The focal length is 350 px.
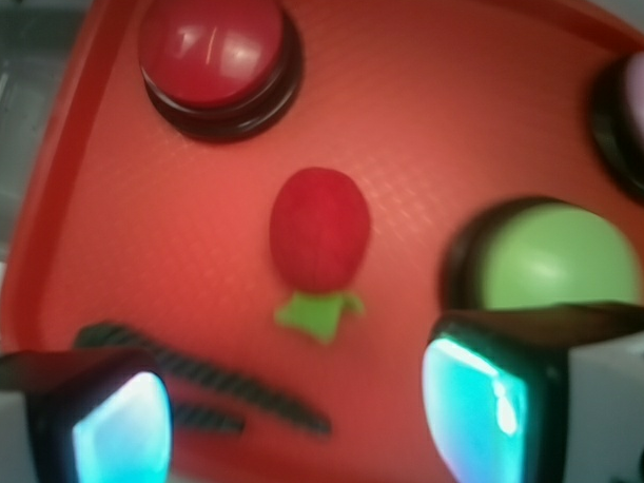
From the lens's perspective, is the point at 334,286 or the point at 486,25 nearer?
the point at 334,286

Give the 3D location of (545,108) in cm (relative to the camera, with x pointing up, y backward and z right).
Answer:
(7.2, -18.6, 12.1)

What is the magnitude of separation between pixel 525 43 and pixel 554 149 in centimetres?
6.2

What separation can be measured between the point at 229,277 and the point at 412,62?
15.2cm

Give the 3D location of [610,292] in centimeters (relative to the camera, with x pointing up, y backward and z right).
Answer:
(-2.1, -14.3, 12.2)

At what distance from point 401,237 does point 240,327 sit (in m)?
0.094

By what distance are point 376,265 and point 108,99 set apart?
0.583 feet

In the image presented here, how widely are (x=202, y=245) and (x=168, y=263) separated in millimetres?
21

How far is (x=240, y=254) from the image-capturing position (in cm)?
17.9

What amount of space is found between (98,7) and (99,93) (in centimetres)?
5.1

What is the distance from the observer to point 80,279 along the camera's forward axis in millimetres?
178

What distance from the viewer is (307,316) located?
152 millimetres

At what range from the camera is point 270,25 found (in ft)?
0.521

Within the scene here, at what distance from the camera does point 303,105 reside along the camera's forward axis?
18.6 centimetres

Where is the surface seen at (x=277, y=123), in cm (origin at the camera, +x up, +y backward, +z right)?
(6.3, -18.5, -2.4)

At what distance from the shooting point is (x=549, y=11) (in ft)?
0.608

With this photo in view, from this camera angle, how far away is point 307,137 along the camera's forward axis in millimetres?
184

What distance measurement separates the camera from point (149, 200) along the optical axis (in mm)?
182

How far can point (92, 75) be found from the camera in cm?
18.2
